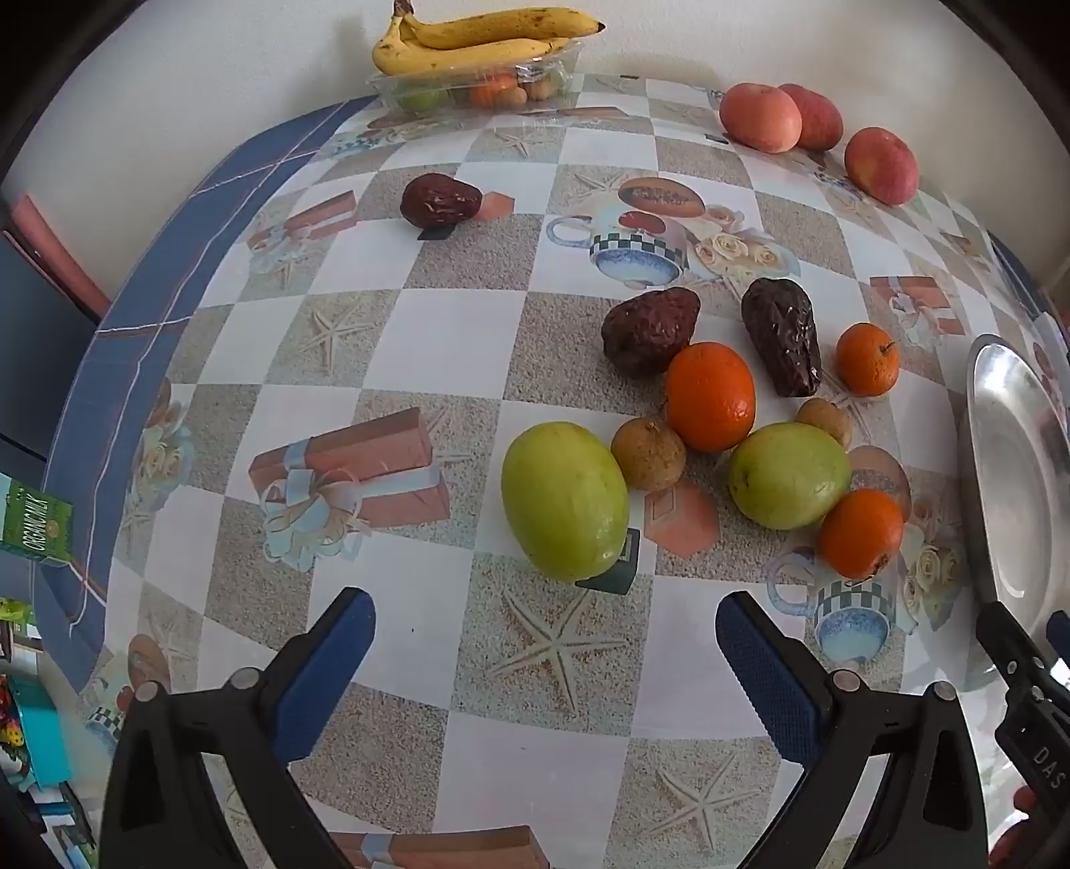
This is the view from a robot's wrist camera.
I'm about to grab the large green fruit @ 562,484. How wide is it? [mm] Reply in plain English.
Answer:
Best guess: 37 mm.
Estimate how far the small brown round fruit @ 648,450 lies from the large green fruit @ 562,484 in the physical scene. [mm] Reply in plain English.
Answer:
Somewhere around 36 mm.
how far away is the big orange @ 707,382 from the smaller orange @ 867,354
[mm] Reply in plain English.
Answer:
I'd say 98 mm.
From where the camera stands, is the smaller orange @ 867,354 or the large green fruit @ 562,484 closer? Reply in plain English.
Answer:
The large green fruit is closer to the camera.
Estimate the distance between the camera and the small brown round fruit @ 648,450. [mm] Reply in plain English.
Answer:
The camera is 133 mm from the small brown round fruit @ 648,450.
